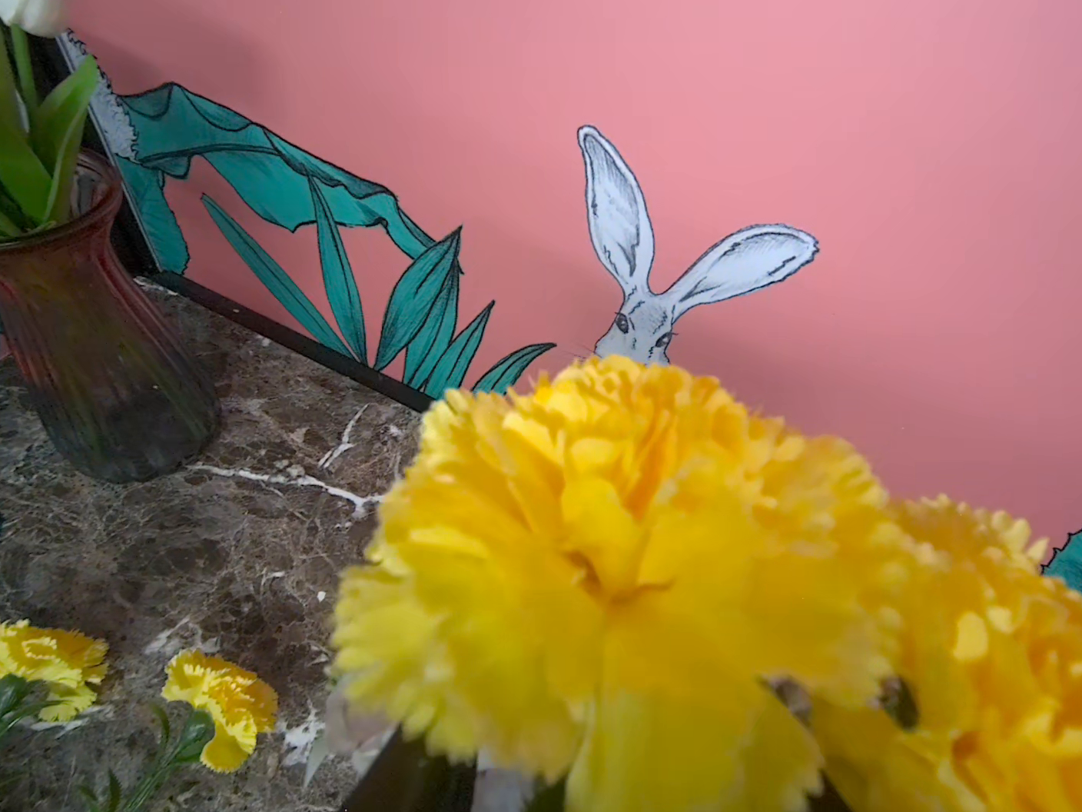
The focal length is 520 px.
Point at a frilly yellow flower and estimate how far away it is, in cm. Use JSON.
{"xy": [208, 684], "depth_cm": 28.8}
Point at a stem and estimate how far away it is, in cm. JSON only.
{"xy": [19, 34], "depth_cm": 25.4}
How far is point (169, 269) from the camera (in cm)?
55.5
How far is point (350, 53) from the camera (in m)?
0.346
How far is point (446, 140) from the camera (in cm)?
36.3
